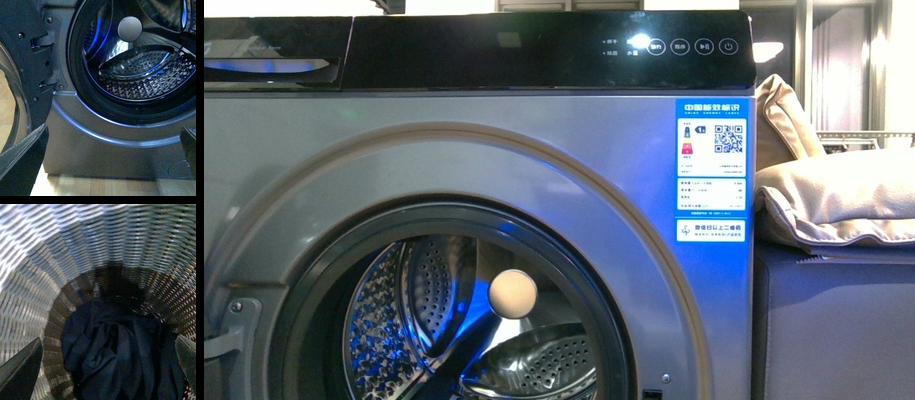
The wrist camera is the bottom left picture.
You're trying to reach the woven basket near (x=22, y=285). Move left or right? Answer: left
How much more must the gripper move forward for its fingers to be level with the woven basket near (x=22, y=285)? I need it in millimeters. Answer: 172 mm
